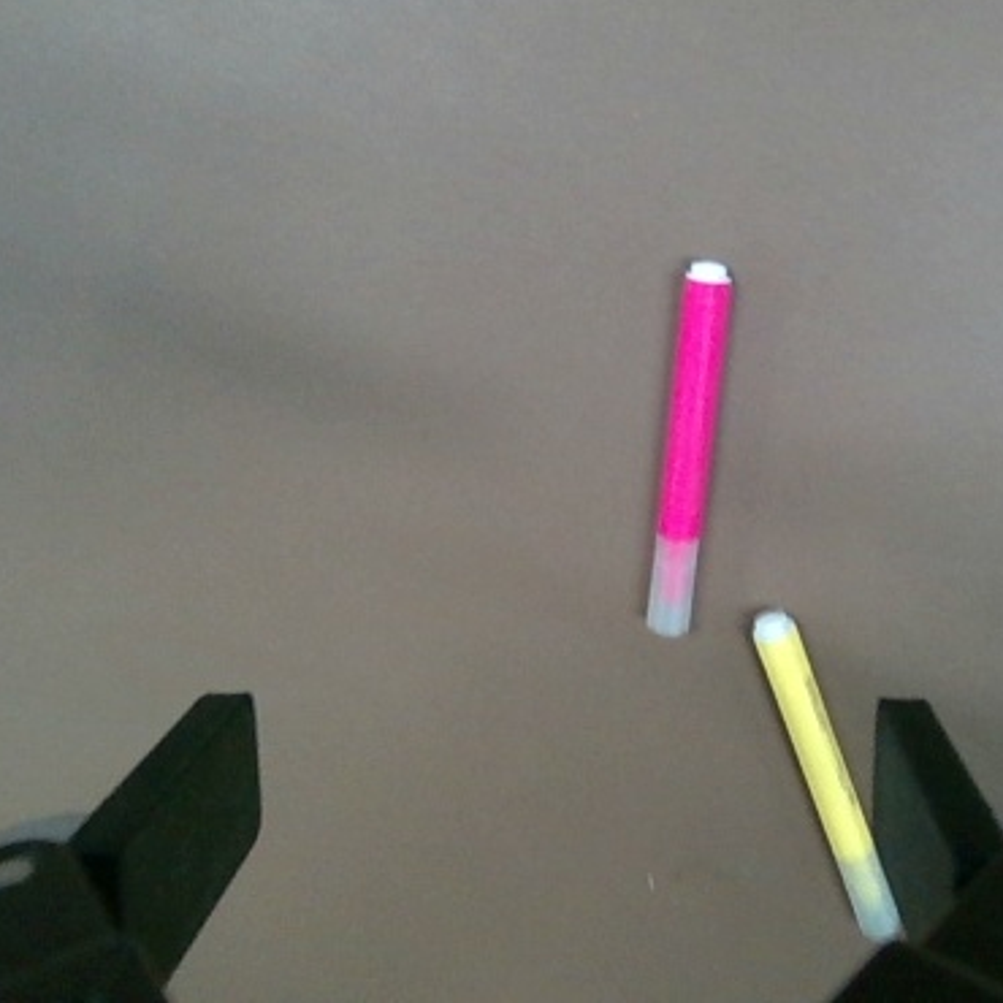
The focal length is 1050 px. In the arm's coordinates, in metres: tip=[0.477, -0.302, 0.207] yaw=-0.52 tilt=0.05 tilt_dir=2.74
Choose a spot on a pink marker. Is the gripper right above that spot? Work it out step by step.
Pink marker: pixel (692, 437)
Spot straight below the gripper: (637, 481)
Gap right in the image ≈ 0.020 m
Gap up in the image ≈ 0.017 m
Image right, in the arm's axes = (cos(yaw), sin(yaw)) = (cos(-0.52), sin(-0.52)) = (0.868, -0.497)
Image up, in the arm's axes = (-sin(yaw), cos(yaw)) = (0.497, 0.868)
Move = gap right * image right + gap up * image up = 0.020 * (0.868, -0.497) + 0.017 * (0.497, 0.868) = (0.026, 0.005) m
Goal = tip + move = (0.477, -0.302) + (0.026, 0.005) = (0.503, -0.297) m
Distance to move = sqrt(0.026^2 + 0.005^2) = 0.026 m
Lined up (within 0.02 m)? 0.026 >= 0.02, so no
